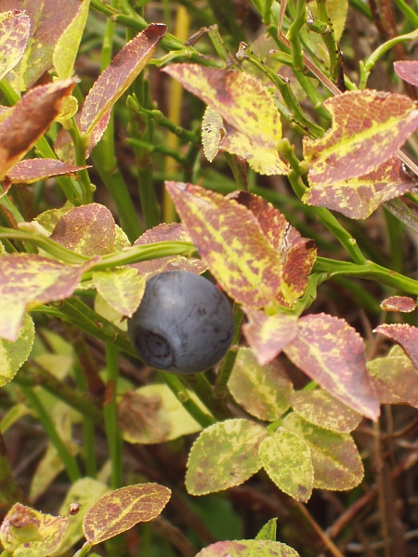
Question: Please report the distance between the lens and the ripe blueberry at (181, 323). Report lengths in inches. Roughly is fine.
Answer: about 3 inches

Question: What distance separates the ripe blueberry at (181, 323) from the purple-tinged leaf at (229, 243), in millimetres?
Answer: about 9 millimetres

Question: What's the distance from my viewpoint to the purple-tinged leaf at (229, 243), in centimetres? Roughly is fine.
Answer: about 7 centimetres

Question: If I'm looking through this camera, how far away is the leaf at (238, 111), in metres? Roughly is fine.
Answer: about 0.07 metres

